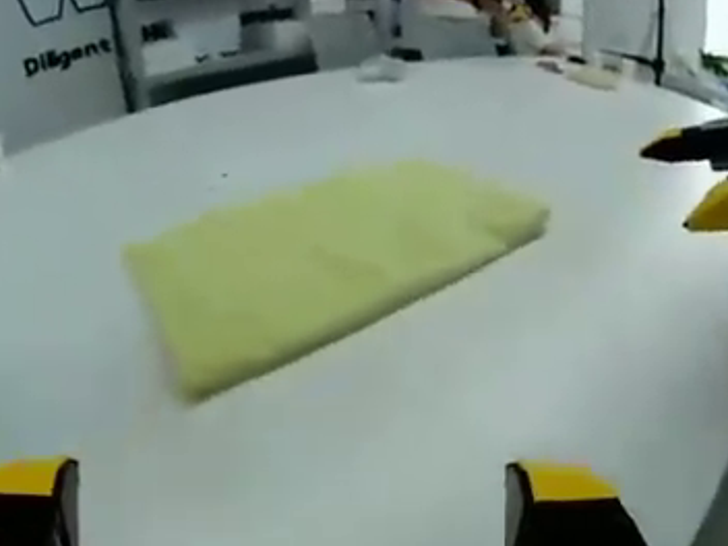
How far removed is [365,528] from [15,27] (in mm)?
2749

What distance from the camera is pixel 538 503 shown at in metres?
0.087

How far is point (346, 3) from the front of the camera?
2277mm

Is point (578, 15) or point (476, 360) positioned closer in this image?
point (476, 360)

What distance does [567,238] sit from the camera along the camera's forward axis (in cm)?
40.4

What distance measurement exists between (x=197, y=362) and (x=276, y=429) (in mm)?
70

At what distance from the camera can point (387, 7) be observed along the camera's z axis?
2313 mm

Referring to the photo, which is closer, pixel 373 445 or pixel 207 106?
pixel 373 445

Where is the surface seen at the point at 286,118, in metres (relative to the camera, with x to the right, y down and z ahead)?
(-0.135, -0.280, 0.755)

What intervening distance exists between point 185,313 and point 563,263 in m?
0.319

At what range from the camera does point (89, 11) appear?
1.803 m

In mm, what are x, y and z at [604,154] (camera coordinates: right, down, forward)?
(406, -192, 632)

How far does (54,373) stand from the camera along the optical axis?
250mm

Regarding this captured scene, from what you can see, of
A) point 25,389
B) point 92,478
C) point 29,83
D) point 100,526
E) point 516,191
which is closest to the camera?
point 100,526

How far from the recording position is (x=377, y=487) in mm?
202

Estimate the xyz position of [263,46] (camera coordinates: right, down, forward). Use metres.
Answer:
(-0.539, -1.307, 2.243)

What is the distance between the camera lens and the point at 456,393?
253 mm

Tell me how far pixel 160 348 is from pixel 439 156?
0.442 m

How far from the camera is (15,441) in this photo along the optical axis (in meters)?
0.198

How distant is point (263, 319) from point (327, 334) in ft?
0.152

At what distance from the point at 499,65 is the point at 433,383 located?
4.776 ft

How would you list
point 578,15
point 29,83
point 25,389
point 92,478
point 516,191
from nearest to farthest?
point 92,478, point 25,389, point 516,191, point 29,83, point 578,15

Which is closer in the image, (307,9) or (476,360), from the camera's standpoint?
(476,360)
